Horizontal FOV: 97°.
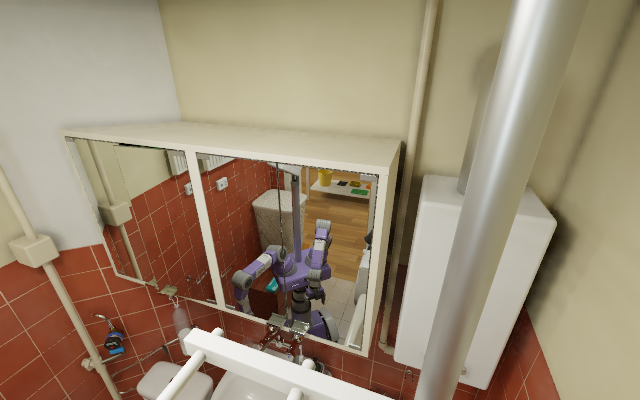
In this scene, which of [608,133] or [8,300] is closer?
[608,133]

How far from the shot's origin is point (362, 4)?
0.795 meters

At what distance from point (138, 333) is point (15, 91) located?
3.995 ft

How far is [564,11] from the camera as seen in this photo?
0.089 metres

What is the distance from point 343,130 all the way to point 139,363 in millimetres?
1717

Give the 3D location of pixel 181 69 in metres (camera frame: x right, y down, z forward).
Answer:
(-0.531, -0.500, 1.083)

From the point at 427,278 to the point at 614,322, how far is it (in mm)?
376

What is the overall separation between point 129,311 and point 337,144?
4.573 ft

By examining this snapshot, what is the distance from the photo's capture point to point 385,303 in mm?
1155

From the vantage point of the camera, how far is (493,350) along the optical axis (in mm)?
842

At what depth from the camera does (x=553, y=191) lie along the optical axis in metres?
0.822

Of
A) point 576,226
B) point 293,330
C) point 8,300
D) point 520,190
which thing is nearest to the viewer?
point 520,190

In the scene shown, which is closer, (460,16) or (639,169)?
(639,169)

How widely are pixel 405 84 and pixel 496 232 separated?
82.0 centimetres

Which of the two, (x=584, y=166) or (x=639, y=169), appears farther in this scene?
(x=584, y=166)

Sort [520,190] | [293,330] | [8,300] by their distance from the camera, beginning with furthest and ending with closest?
[8,300]
[293,330]
[520,190]

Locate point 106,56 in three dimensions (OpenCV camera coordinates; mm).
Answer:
(-765, -514, 1012)

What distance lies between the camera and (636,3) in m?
0.619

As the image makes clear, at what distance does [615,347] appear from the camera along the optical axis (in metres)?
0.525

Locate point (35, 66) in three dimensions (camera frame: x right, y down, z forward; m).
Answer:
(-0.961, -0.451, 0.955)

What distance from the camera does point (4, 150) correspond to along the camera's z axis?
39.86 inches

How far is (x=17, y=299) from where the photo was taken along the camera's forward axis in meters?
1.140

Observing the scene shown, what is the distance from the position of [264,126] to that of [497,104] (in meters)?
1.020
